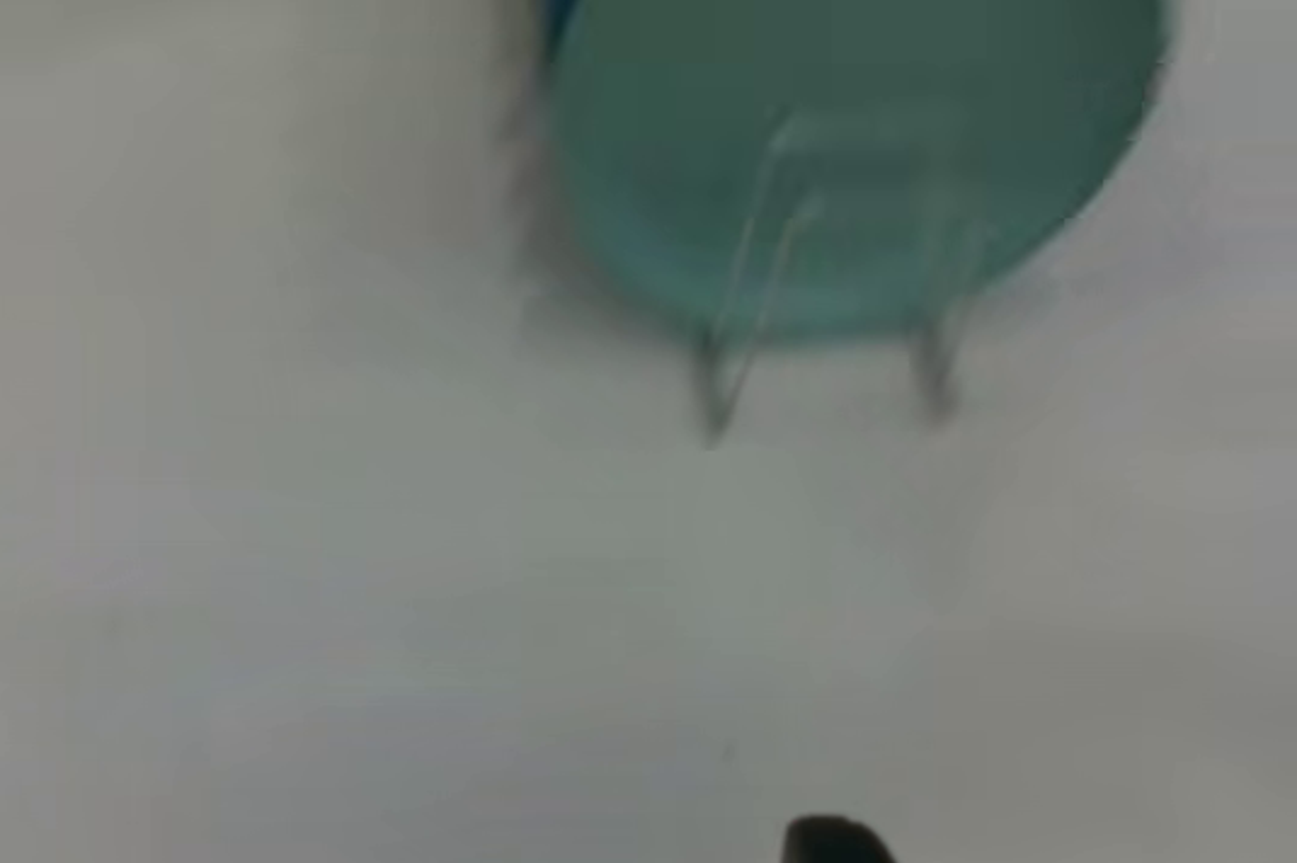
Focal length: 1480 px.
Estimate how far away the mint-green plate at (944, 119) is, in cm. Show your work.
Real span ~ 19.1 cm
Opposite edges: (558, 161), (1118, 161)
Span in the image = 1118 - 558 = 560 px
Depth = focal length * real span / span in the image = 1480 * 19.1 / 560 = 50.5 cm
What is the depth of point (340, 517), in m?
0.530
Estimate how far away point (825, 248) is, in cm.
55.4
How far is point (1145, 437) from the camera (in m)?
0.533
